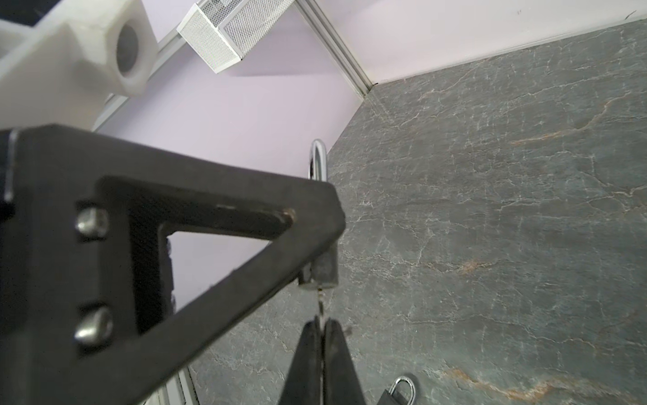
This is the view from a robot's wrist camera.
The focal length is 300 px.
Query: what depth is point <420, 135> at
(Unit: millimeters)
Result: 527 millimeters.
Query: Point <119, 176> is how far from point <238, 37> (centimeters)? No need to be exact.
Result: 49 centimeters.
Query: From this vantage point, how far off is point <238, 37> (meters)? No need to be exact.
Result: 0.48 meters.
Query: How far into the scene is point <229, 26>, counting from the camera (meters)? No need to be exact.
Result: 0.47 meters.
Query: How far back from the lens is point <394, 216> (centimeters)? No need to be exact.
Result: 46 centimeters.
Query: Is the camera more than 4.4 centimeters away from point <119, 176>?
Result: Yes.
